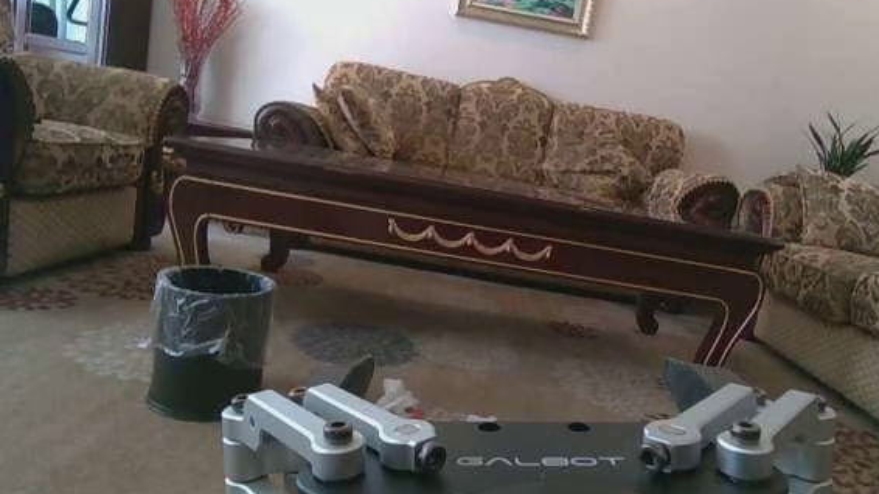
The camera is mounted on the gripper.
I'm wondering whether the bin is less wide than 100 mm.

nope

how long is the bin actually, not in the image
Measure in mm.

close to 334 mm

